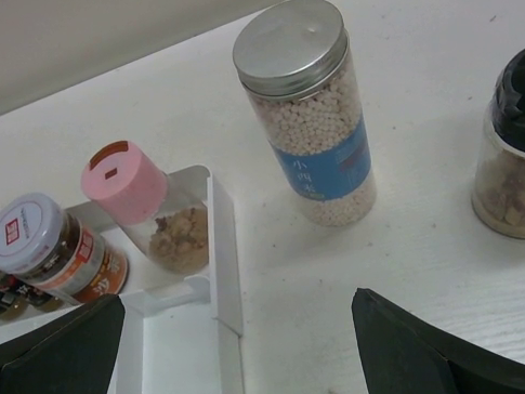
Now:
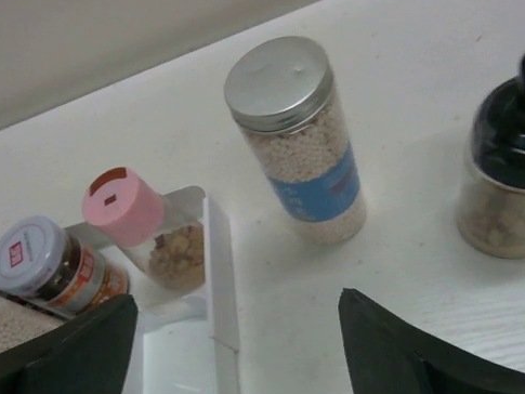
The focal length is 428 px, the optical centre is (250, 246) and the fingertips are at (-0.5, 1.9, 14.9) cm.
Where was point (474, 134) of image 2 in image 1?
[496, 103]
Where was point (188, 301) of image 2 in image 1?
[191, 282]
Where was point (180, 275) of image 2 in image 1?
[182, 258]
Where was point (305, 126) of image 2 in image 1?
[317, 91]
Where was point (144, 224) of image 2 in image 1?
[146, 200]
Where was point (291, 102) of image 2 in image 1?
[303, 63]
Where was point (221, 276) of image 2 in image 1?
[225, 257]
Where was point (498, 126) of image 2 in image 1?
[523, 90]
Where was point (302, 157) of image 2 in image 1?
[313, 126]
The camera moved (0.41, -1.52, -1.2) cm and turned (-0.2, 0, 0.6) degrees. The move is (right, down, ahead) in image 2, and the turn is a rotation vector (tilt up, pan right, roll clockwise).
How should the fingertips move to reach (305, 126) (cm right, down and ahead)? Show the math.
In image 1: (317, 91)
Lens distortion: small
Without the rotation = (317, 91) rotated by (0.2, 0, -0.6) degrees = (315, 89)
Disparity in y = 89 - 126 = -37 px
Pixels from centre = 89 - 246 = -157 px
Depth = (focal length * move down - pixels from centre * move ahead) / disparity = (428 * (-1.52) - (-157) * (-1.2)) / (-37) = (-650.56 - 188.4) / (-37) = -838.96 / (-37) = 22.7 cm
Right of the camera = (x - centre x) * depth / focal length = (305 - 250) * 22.7 / 428 = 2.9 cm
Down from the camera = (y - centre y) * depth / focal length = (126 - 246) * 22.7 / 428 = -6.4 cm
From the fingertips = (right, down, depth) - fingertips = (2.9, -6.4, 22.7) - (-0.5, 1.9, 14.9) = (3.4, -8.3, 7.8) cm
Would closing now pinch that exact spot? no
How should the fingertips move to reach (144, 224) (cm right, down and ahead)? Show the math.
In image 1: (146, 200)
Lens distortion: small
Without the rotation = (146, 200) rotated by (0.2, 0, -0.6) degrees = (145, 200)
Disparity in y = 200 - 224 = -24 px
Pixels from centre = 200 - 246 = -46 px
Depth = (focal length * move down - pixels from centre * move ahead) / disparity = (428 * (-1.52) - (-46) * (-1.2)) / (-24) = (-650.56 - 55.2) / (-24) = -705.76 / (-24) = 29.4 cm
Right of the camera = (x - centre x) * depth / focal length = (144 - 250) * 29.4 / 428 = -7.3 cm
Down from the camera = (y - centre y) * depth / focal length = (224 - 246) * 29.4 / 428 = -1.5 cm
From the fingertips = (right, down, depth) - fingertips = (-7.3, -1.5, 29.4) - (-0.5, 1.9, 14.9) = (-6.8, -3.4, 14.5) cm
Would closing now pinch that exact spot? no
